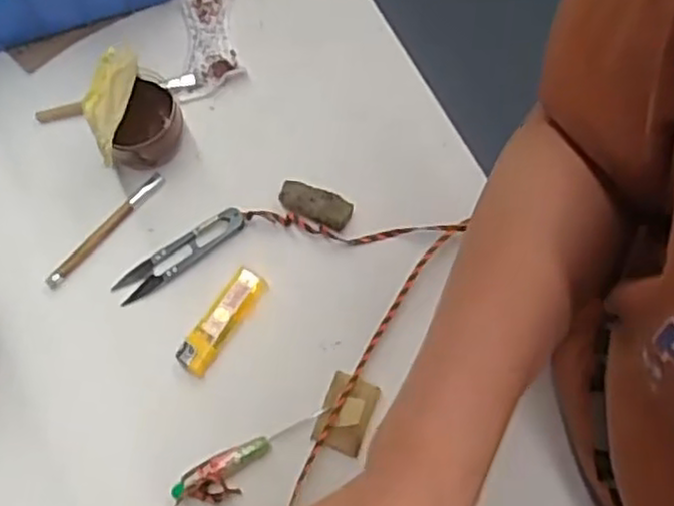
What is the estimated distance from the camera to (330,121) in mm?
542

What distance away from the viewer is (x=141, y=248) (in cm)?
50.5

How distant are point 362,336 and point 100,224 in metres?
0.204

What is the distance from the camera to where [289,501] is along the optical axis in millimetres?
457

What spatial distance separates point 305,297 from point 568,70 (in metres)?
0.238

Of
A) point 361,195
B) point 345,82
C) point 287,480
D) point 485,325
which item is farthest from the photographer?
point 345,82

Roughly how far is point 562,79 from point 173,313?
11.73 inches

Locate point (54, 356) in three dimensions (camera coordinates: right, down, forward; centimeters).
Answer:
(-20.1, 7.3, 49.8)

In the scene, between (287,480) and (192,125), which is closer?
(287,480)

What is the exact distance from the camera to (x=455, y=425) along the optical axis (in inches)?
11.41

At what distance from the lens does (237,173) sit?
519 mm

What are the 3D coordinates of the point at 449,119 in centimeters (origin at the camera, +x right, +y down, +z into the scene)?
(8.6, -10.3, 55.2)

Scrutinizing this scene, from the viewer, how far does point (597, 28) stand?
0.319 meters

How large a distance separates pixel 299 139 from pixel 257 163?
38 mm

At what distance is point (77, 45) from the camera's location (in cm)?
55.5

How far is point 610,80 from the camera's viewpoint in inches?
12.19

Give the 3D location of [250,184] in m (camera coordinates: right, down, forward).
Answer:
(-0.063, -0.050, 0.514)

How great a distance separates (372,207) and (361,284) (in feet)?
0.180

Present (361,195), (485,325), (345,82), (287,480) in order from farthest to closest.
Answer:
(345,82)
(361,195)
(287,480)
(485,325)

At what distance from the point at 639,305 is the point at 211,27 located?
407mm

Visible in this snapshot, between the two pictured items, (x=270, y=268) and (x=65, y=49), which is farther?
(x=65, y=49)

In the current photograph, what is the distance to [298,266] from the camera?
50.3cm

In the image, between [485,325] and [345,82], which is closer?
[485,325]
